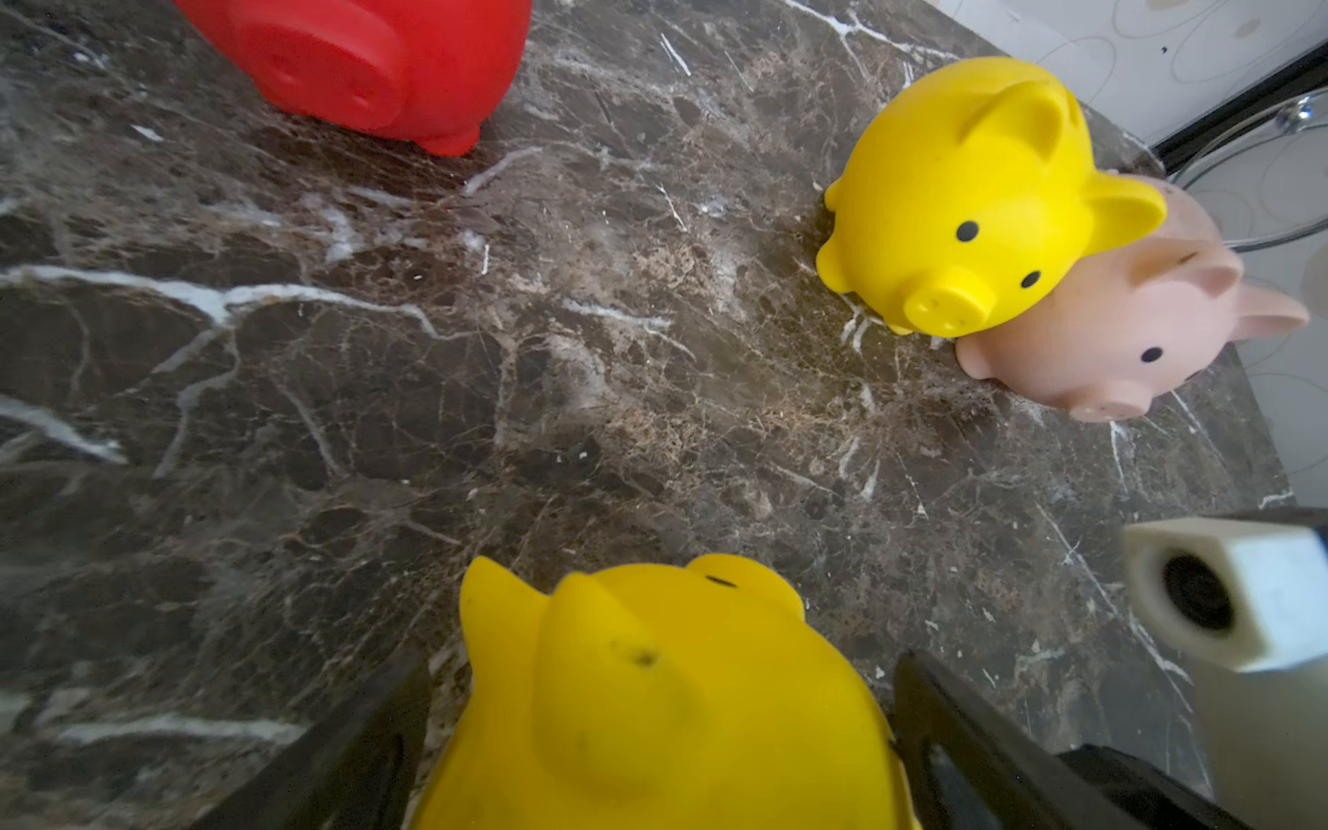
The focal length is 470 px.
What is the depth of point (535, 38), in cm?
21.9
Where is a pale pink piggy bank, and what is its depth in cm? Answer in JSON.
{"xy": [1150, 303], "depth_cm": 20.5}
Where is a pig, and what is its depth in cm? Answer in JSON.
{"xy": [970, 200], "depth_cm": 18.0}
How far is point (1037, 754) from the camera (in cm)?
6.8
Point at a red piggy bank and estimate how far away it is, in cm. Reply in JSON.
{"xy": [394, 67], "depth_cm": 12.2}
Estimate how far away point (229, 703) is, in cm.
12.0
